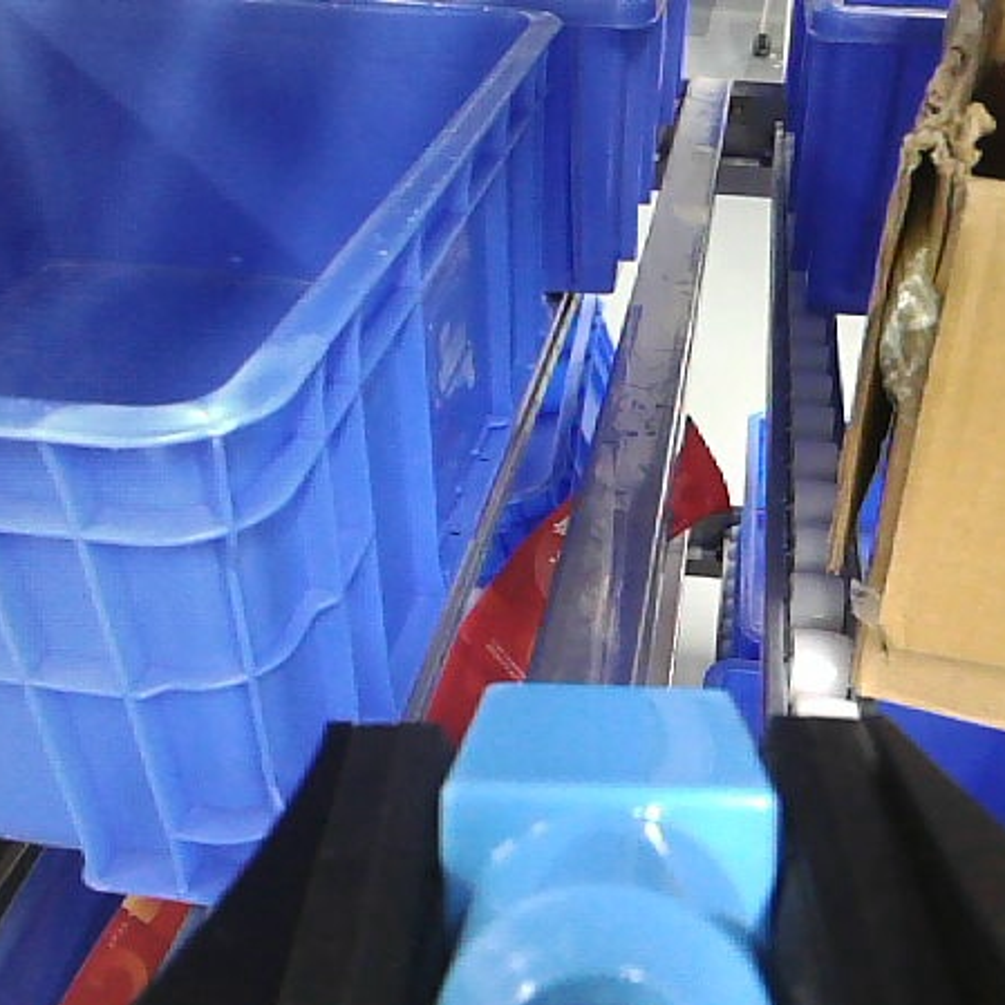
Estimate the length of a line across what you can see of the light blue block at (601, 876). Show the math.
True size ~ 2.8 cm
Opposite edges: (443, 872), (775, 882)
Size in the image = sqrt((775 - 443)**2 + (882 - 872)**2) = 332 px
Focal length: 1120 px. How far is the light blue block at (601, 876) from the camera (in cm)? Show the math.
Depth = focal length * true size / size in the image = 1120 * 2.8 / 332 = 9.4 cm
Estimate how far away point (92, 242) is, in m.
0.667
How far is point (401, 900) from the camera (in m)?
0.084
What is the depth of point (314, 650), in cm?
29.9
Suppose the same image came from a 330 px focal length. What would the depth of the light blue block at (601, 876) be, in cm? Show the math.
Depth = focal length * true size / size in the image = 330 * 2.8 / 332 = 2.8 cm
